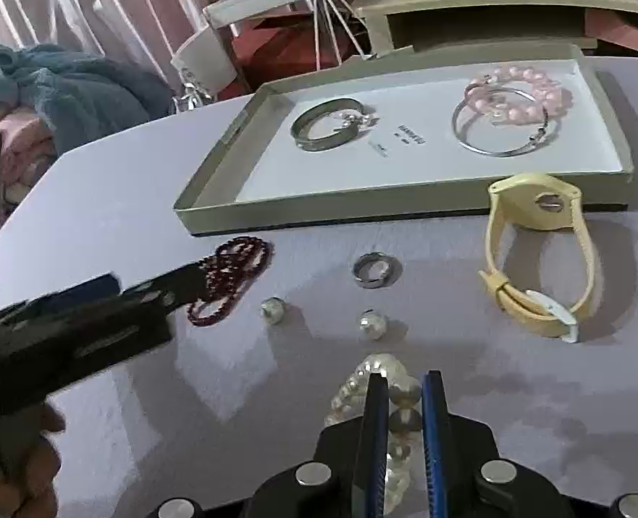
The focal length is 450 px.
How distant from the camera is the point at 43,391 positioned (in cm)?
12.9

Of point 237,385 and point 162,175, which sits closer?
point 237,385

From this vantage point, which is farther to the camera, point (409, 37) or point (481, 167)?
point (409, 37)

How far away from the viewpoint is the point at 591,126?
25.7 cm

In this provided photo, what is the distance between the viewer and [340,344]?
21.4 centimetres

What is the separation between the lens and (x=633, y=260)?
182 mm

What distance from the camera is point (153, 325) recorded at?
162 millimetres

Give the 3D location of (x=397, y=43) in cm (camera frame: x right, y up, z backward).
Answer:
(11.5, 35.5, -66.7)

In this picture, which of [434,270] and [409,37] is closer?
[434,270]

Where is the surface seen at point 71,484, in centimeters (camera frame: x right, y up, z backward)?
(-15.5, -12.9, -21.3)

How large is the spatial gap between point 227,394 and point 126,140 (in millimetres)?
457

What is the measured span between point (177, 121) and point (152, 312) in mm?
422

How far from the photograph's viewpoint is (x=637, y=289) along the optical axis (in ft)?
0.561

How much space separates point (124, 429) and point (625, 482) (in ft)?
0.814

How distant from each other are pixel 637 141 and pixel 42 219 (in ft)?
2.062

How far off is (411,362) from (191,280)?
4.52 inches

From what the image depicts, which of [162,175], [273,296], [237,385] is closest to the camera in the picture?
[237,385]

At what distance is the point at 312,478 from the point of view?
2.89 inches

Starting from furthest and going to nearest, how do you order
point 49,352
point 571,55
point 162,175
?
1. point 162,175
2. point 571,55
3. point 49,352

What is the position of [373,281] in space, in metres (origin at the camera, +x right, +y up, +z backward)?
(0.028, -0.012, -0.230)

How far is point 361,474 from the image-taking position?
0.075 meters

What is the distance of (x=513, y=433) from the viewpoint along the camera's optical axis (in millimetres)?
154

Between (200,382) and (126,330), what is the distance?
0.272ft
